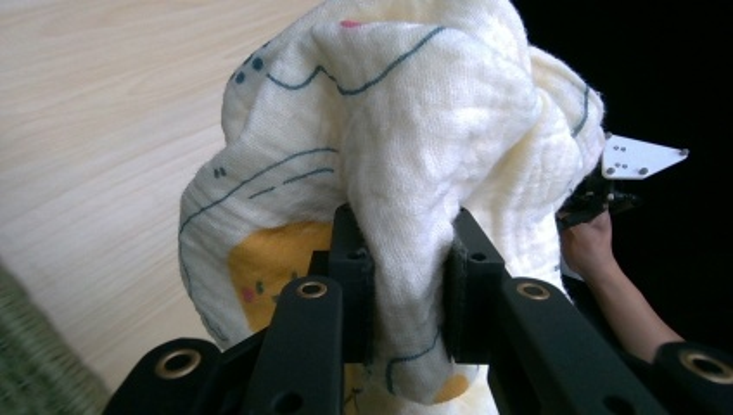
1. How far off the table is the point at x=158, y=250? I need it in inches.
It's 0.0 inches up.
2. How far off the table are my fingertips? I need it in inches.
The drop is 8.5 inches.
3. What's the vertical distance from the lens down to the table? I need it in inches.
It's 11.9 inches up.
